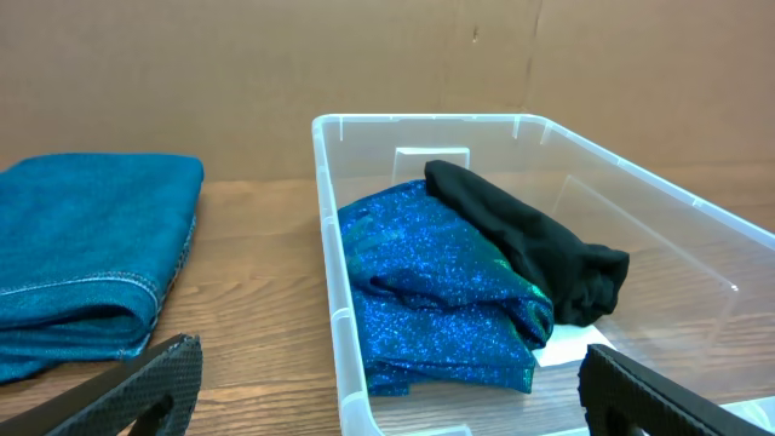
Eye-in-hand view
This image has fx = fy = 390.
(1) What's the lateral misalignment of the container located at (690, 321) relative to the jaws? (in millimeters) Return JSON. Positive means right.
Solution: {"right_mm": 239}
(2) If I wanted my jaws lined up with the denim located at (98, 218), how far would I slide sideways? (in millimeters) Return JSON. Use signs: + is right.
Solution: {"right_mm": -277}
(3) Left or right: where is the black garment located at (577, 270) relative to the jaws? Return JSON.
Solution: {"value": "right"}
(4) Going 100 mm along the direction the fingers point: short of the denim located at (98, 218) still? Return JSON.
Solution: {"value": true}
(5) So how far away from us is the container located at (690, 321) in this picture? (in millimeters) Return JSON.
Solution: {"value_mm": 308}
